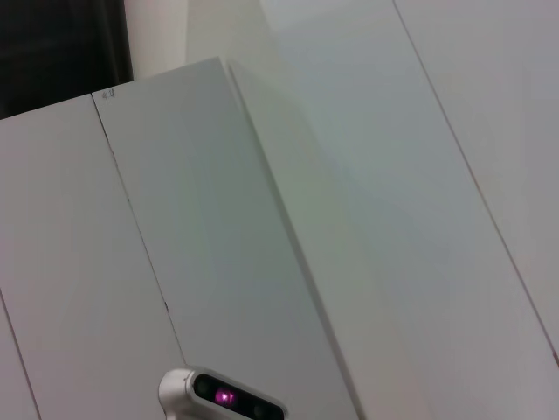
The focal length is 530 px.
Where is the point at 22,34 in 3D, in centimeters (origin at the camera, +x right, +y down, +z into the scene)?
(-176.3, -118.9, 357.9)

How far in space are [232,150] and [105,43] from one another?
6.356ft

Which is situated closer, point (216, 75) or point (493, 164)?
point (493, 164)

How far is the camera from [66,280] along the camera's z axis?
133.1cm

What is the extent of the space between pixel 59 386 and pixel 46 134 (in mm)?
630

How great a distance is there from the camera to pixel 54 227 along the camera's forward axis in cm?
134.0

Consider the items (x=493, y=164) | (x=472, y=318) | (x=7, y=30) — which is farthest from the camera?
(x=7, y=30)

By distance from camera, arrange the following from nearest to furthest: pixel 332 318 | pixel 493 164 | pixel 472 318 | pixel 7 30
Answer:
pixel 493 164
pixel 472 318
pixel 332 318
pixel 7 30

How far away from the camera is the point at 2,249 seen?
1.325 meters

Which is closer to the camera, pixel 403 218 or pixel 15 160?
pixel 403 218

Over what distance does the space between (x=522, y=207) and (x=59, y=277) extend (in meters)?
1.141

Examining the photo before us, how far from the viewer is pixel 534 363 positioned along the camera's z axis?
601mm

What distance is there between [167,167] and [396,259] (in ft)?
2.463

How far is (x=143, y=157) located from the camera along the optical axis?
1.377 m

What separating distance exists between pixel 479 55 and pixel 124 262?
1055 mm

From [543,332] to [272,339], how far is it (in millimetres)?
865

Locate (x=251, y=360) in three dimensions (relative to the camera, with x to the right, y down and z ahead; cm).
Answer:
(-8.6, 37.7, 134.4)

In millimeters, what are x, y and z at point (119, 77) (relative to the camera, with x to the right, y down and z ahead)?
(-948, -767, 3042)

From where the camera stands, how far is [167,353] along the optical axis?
52.50 inches

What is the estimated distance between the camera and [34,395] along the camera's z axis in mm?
1299

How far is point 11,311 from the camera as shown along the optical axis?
131.5cm

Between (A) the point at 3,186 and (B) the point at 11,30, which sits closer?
(A) the point at 3,186

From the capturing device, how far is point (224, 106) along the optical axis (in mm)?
1406
